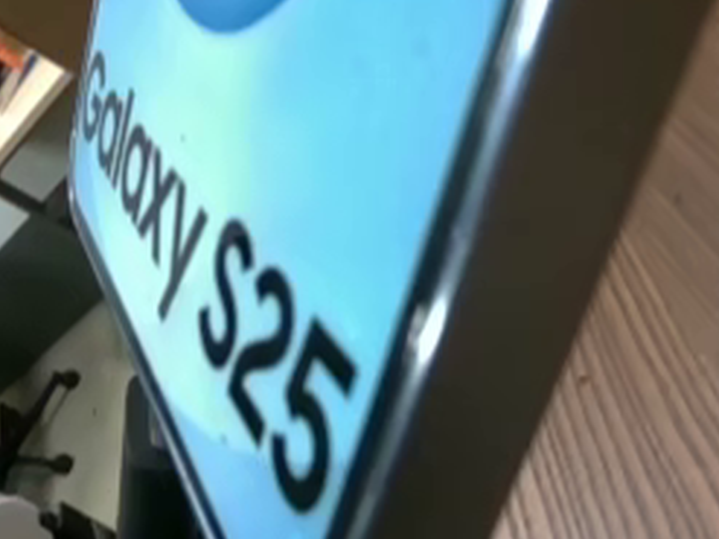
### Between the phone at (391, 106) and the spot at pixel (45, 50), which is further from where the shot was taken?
spot at pixel (45, 50)

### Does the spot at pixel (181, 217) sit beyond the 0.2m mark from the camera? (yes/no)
no

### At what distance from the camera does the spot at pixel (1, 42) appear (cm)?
238.1

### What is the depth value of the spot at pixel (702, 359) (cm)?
41.1

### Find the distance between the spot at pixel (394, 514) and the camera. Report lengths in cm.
4.0

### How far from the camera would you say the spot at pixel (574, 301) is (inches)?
1.5

